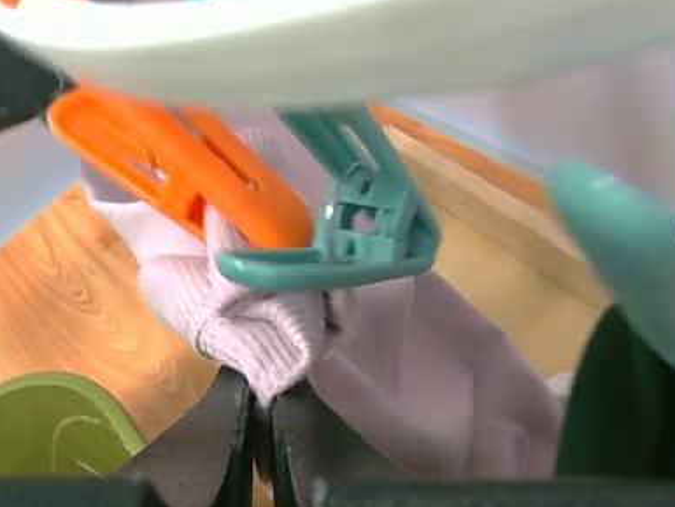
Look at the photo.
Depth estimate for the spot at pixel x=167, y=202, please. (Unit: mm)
141 millimeters

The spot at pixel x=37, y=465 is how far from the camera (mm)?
410 millimeters

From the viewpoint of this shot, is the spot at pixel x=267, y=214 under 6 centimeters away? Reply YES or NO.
NO

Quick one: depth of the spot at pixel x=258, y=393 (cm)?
12.0 centimeters

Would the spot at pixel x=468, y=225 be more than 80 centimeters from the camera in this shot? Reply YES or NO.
NO

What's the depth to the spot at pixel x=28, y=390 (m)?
0.371 meters

